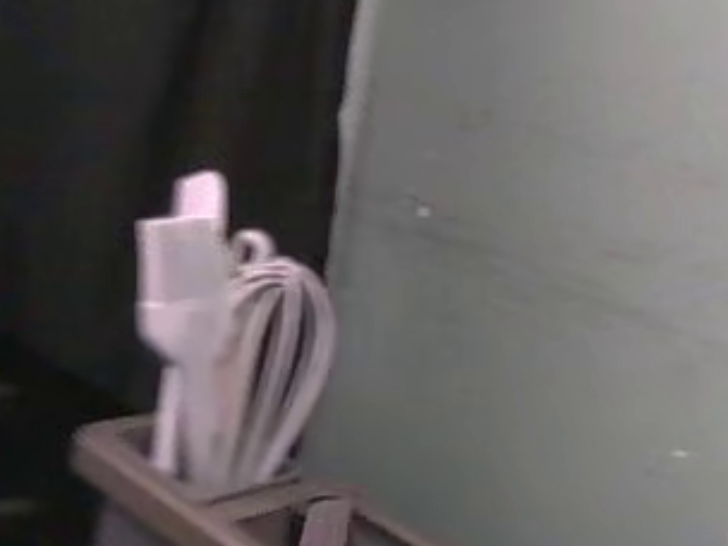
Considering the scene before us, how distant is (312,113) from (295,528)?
0.686 m

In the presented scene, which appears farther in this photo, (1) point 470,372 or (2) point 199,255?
(1) point 470,372

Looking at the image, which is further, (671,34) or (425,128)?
(425,128)

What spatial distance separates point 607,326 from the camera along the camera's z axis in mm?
842

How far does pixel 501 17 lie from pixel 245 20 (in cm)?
25.6

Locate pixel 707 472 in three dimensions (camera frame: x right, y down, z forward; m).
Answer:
(0.292, 0.170, 0.789)

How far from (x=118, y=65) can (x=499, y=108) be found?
1.191ft

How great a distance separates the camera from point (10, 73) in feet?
2.834

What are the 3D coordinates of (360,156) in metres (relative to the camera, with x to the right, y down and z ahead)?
(-0.002, -0.127, 1.023)

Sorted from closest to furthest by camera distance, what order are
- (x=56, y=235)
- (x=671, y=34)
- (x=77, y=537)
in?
(x=77, y=537) → (x=671, y=34) → (x=56, y=235)

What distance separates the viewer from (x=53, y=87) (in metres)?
0.886

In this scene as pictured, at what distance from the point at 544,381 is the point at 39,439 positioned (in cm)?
43.3

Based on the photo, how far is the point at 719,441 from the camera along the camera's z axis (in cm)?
78.1

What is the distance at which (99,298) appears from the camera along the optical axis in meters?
0.976

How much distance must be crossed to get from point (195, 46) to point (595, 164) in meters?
0.405

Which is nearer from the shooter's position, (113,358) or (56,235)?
(56,235)

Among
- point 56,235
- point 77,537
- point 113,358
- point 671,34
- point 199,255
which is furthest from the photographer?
point 113,358

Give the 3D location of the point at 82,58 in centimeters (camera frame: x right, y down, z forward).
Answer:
(-25.7, -19.9, 88.9)

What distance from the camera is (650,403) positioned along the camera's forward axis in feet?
2.688

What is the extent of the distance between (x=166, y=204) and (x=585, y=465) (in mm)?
483

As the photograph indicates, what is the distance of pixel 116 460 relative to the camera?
36.1 cm

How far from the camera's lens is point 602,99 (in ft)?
2.719

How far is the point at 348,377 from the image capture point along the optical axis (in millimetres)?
1045
